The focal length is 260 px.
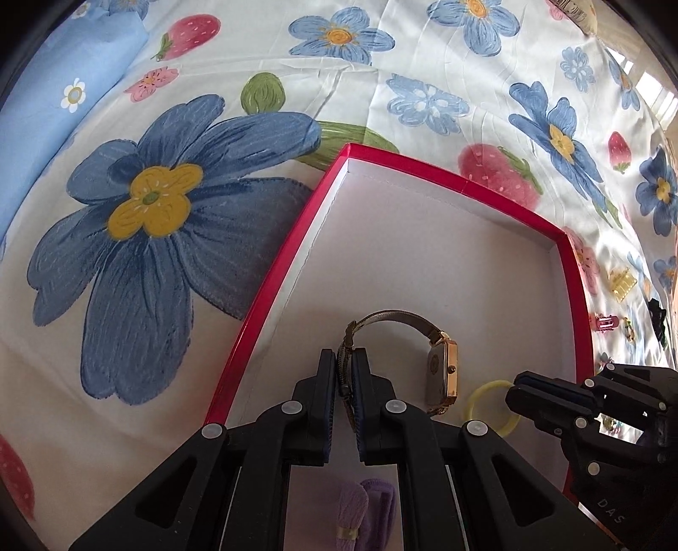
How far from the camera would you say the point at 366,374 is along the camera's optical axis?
97 mm

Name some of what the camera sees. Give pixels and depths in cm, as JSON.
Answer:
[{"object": "red box", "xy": [271, 296], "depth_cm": 12.2}]

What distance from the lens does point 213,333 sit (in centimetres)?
12.1

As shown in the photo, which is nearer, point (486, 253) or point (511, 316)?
point (511, 316)

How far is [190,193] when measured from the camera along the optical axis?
0.154m

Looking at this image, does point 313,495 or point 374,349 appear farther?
point 374,349

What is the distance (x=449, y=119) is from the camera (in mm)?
253

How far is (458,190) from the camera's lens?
185mm

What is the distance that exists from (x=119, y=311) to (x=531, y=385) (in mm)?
243

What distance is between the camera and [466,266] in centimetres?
16.7

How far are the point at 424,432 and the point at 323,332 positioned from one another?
0.079 meters

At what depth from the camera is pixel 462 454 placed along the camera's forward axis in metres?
0.061

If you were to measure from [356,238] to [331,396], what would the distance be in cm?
10.5

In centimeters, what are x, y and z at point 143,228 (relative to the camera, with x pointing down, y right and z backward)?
(-4.3, -13.8, -13.8)

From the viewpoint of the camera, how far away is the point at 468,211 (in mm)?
190

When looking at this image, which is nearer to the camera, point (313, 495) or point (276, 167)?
point (313, 495)

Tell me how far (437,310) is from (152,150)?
268mm

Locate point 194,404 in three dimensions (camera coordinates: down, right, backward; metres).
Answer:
(0.056, -0.073, -0.104)
